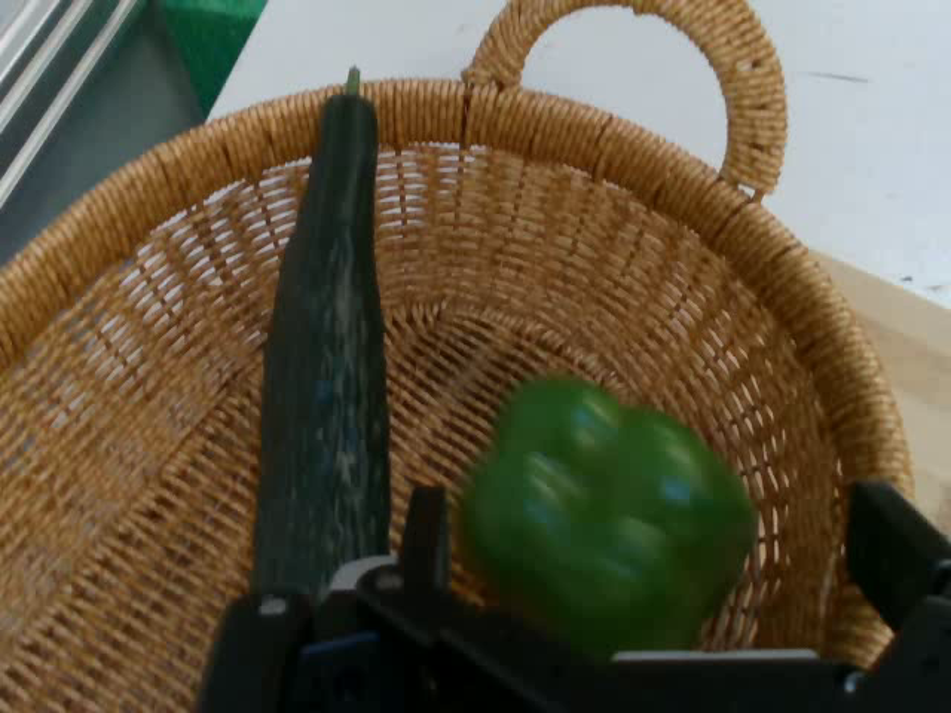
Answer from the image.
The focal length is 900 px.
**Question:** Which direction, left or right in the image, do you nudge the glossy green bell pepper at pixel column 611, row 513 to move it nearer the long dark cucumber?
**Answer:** left

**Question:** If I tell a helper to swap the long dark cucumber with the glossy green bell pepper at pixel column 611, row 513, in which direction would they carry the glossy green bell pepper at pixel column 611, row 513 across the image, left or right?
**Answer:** left

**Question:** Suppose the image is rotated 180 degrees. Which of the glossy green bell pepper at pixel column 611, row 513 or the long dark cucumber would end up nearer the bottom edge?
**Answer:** the long dark cucumber

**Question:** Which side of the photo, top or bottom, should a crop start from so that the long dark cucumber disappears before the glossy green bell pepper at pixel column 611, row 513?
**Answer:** top

